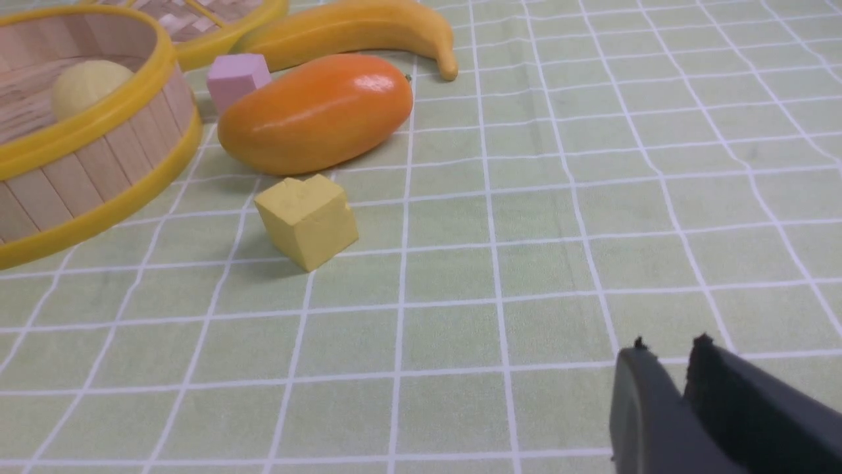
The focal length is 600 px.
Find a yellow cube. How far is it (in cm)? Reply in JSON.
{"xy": [305, 211], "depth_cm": 30.5}
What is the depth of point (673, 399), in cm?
9.3
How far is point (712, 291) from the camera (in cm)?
28.5
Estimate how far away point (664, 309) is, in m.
0.281
